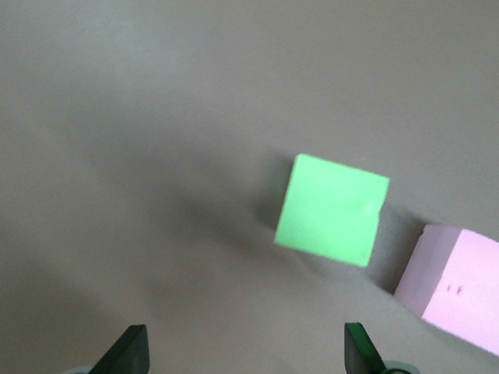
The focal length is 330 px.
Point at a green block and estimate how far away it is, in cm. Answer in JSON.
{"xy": [334, 200], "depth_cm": 20.6}
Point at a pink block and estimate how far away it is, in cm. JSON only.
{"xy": [475, 287], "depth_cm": 20.2}
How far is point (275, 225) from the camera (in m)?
0.269
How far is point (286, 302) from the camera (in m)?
0.268
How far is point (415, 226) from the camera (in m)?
0.262
